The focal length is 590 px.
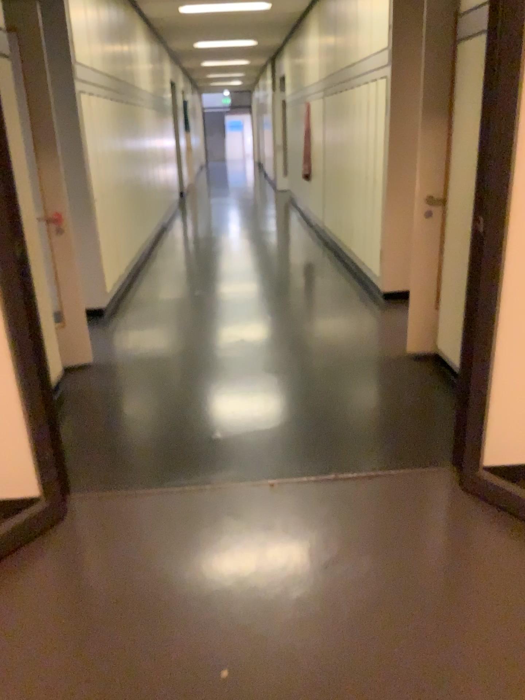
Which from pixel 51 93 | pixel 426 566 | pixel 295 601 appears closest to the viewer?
pixel 295 601

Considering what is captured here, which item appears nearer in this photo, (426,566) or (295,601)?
(295,601)

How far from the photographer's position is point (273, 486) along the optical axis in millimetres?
2574

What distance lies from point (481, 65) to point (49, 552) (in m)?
2.79

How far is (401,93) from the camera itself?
4.52 metres

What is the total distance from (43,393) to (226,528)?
0.91m

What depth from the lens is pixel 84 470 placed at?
108 inches

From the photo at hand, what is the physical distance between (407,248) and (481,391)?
2.67 m

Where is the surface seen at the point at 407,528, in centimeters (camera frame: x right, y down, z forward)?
(56, 71, 227)

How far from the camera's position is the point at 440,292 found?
3.62 metres

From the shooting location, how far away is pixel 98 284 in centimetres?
483

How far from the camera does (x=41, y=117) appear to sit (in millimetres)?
3410

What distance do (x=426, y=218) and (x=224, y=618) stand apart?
9.08 feet

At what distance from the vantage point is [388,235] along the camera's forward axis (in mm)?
4906

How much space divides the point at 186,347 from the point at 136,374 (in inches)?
21.3

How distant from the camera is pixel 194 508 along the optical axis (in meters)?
2.45

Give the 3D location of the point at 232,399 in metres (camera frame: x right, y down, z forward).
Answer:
(-0.17, 0.33, 3.41)

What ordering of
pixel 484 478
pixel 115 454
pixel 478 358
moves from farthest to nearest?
pixel 115 454 → pixel 484 478 → pixel 478 358

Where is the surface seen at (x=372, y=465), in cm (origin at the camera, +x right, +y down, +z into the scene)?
(51, 56, 270)

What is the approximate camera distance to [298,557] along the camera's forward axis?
2.14m

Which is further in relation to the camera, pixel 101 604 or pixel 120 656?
pixel 101 604

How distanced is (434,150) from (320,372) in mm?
1517

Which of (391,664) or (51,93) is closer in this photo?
(391,664)
